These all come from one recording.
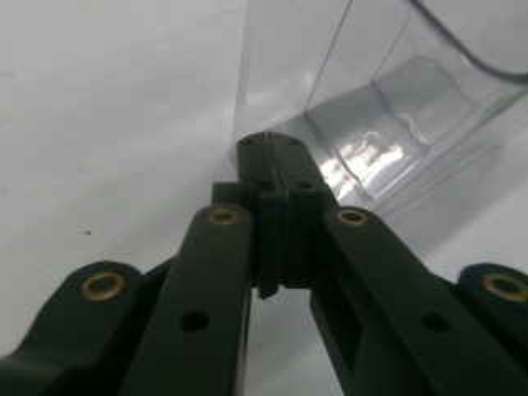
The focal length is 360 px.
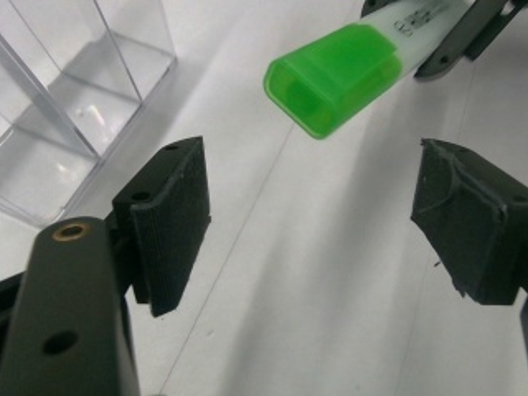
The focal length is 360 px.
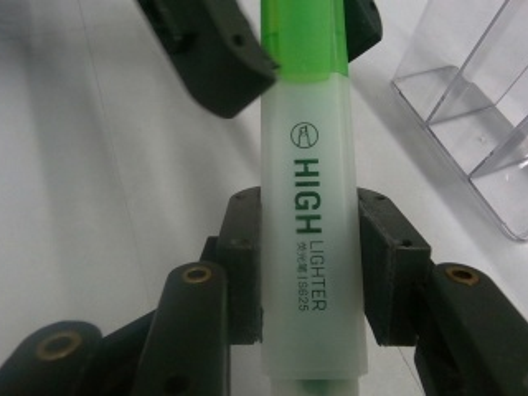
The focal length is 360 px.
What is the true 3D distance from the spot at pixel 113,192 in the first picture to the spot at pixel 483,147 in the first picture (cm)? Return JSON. {"answer_cm": 17}
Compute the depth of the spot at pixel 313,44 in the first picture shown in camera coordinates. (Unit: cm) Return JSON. {"answer_cm": 18}
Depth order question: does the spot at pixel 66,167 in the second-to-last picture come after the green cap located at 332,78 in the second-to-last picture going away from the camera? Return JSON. {"answer": true}
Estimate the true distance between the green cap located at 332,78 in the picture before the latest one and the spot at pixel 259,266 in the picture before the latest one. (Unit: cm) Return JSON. {"answer_cm": 10}
